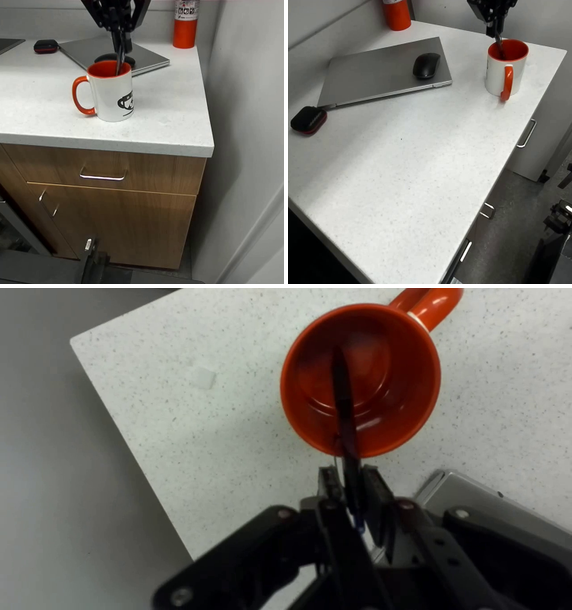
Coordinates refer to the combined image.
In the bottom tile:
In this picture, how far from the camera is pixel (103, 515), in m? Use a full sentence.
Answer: Pixel (103, 515) appears at a camera distance of 0.335 m.
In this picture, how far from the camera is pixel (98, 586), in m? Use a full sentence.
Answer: Pixel (98, 586) appears at a camera distance of 0.314 m.
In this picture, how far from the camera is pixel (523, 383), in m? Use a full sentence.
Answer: Pixel (523, 383) appears at a camera distance of 0.256 m.
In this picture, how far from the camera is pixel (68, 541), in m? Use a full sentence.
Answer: Pixel (68, 541) appears at a camera distance of 0.298 m.
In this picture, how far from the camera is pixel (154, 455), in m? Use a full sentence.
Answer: Pixel (154, 455) appears at a camera distance of 0.305 m.
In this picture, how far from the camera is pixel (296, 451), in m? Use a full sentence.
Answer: Pixel (296, 451) appears at a camera distance of 0.292 m.
